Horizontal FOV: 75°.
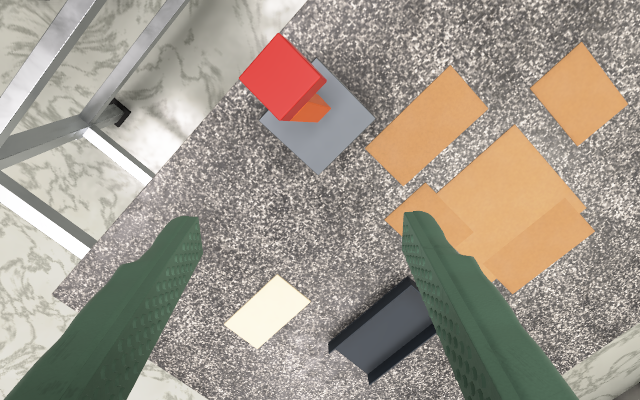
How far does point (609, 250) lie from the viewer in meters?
0.792

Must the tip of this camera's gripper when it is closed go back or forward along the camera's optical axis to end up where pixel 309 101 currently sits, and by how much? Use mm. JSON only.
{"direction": "forward", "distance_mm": 289}

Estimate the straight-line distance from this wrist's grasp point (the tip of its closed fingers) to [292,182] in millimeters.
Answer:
569

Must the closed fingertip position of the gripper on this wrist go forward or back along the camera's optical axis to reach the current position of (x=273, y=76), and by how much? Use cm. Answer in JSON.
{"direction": "forward", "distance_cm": 23.9}

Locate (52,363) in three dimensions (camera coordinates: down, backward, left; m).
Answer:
(0.035, -0.088, 0.057)

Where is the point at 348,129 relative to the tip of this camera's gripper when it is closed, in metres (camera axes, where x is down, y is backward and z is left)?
(-0.123, -0.484, -0.052)

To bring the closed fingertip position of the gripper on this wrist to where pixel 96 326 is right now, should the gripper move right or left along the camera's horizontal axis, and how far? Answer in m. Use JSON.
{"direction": "left", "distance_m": 0.046}

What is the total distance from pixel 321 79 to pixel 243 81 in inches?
3.05

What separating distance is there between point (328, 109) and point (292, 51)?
0.198m

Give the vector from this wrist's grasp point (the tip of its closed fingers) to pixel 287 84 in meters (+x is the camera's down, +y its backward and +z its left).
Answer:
(-0.126, -0.238, 0.024)

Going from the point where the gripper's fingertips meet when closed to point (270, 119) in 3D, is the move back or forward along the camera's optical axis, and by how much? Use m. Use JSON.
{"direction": "forward", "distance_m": 0.476}

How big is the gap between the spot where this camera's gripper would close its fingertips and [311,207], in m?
0.584

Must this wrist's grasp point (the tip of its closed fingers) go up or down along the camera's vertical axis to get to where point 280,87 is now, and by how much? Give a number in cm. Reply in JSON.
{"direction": "up", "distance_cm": 12.3}

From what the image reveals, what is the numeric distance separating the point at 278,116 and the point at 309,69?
0.054m

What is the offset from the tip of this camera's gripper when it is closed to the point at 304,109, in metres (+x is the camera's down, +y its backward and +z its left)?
(-0.114, -0.294, 0.010)

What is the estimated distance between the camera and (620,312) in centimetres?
84.3

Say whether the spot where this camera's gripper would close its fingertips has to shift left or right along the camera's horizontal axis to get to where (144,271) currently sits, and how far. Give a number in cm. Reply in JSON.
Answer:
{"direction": "left", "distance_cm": 4.5}

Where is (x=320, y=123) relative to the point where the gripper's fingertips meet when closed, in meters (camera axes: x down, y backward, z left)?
(-0.132, -0.480, -0.008)

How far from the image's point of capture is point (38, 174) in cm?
146.6

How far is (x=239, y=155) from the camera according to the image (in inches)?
28.14
